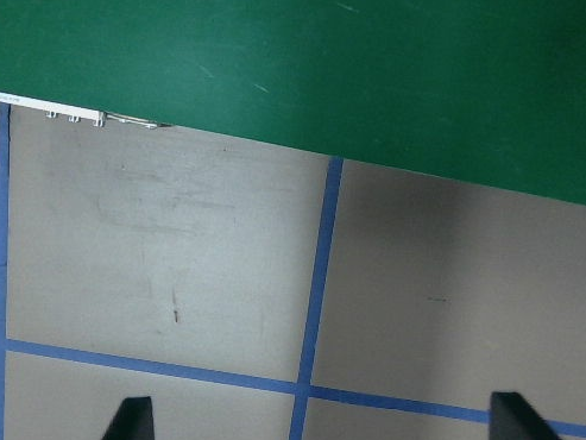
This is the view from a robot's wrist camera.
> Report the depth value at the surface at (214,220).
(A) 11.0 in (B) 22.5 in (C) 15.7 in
C
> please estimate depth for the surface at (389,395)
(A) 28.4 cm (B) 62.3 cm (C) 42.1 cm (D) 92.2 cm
C
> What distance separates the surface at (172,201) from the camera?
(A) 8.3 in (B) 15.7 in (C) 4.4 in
B
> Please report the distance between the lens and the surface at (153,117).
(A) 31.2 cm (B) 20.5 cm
A
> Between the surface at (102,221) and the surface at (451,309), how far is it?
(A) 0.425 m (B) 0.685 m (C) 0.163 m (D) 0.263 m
D
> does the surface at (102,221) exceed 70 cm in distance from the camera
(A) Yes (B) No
B
